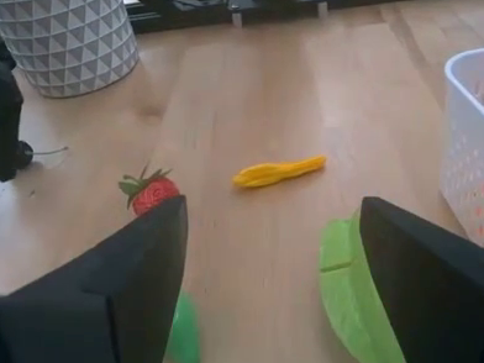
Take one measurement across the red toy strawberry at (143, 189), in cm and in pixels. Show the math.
Actual size ≈ 2.8 cm
Edge pixels: (128, 197), (167, 178)
Size in the image = √((167 − 128)² + (197 − 178)²) = 43 px
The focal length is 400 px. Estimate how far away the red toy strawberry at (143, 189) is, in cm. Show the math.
Depth = focal length × actual size ÷ size in the image = 400 × 2.8 ÷ 43 = 26.0 cm
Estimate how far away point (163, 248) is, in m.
0.075
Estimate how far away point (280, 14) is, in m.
0.510
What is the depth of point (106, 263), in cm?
6.6
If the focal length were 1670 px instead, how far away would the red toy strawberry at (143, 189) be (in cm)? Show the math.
Depth = focal length × actual size ÷ size in the image = 1670 × 2.8 ÷ 43 = 108.7 cm
